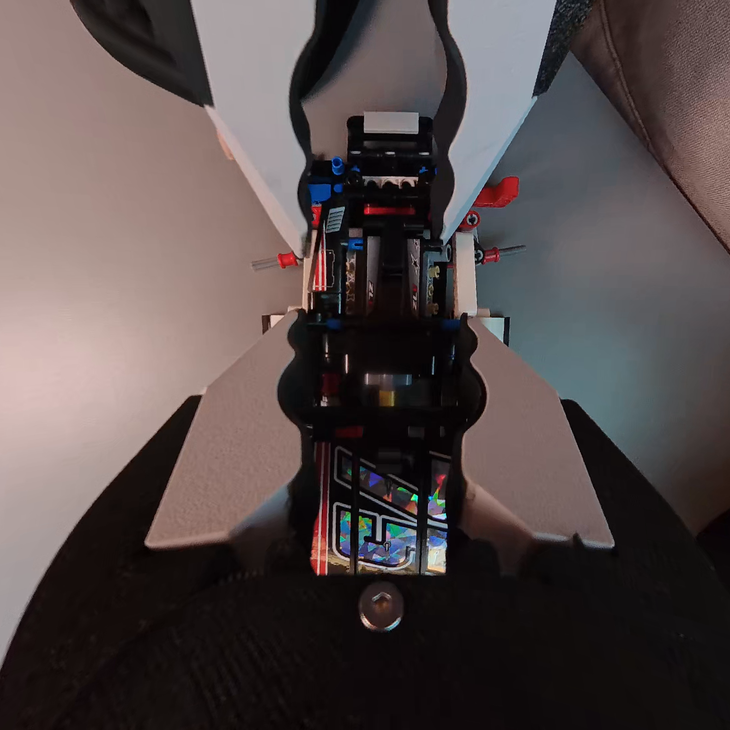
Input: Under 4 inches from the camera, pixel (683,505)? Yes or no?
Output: no
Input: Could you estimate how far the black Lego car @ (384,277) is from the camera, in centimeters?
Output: 14.7 centimeters
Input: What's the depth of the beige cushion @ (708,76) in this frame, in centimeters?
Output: 13.8 centimeters
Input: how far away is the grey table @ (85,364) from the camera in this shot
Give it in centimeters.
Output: 20.6 centimeters
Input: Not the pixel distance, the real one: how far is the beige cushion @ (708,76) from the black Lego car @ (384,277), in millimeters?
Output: 154 millimeters
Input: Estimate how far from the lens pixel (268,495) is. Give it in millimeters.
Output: 70 millimeters
